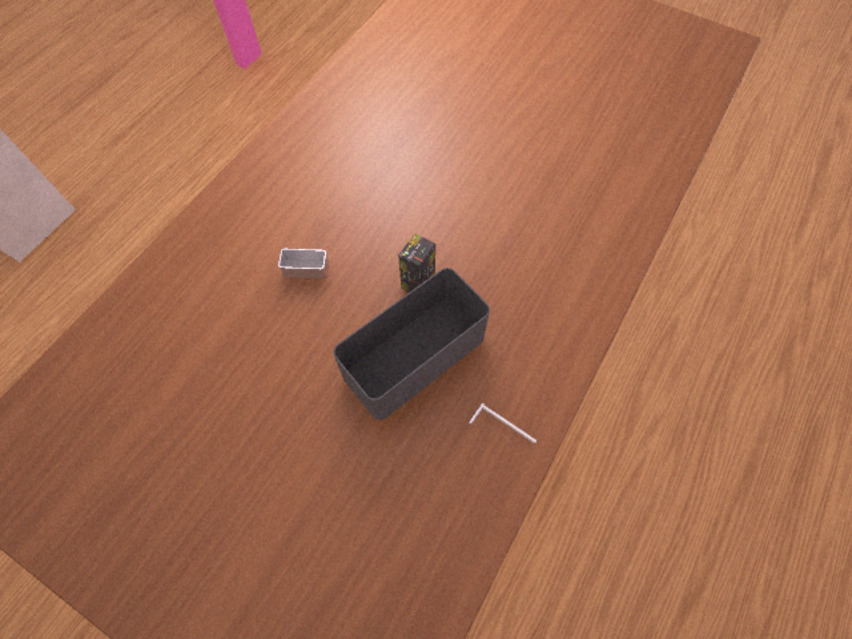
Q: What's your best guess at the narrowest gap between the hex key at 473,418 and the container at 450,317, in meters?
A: 0.063 metres.
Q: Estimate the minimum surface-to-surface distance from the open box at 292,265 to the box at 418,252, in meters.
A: 0.109 metres.
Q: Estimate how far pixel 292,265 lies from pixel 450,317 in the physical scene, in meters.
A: 0.244 metres.
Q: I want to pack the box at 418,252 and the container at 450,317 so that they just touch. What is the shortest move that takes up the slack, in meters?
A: 0.019 metres.
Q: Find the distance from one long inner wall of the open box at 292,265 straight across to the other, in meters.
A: 0.029 metres.
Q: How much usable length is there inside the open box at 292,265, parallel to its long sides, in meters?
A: 0.061 metres.
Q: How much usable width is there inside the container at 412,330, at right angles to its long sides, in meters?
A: 0.082 metres.
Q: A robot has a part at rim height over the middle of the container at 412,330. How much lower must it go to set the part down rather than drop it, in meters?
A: 0.081 metres.
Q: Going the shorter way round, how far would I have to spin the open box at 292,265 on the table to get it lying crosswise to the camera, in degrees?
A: 3 degrees.
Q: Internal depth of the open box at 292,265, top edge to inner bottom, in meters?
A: 0.025 metres.
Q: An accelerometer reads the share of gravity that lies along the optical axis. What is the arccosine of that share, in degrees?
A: 26 degrees.
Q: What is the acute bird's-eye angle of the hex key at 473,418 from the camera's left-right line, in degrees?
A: 36 degrees.
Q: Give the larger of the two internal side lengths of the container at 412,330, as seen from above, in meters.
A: 0.183 metres.
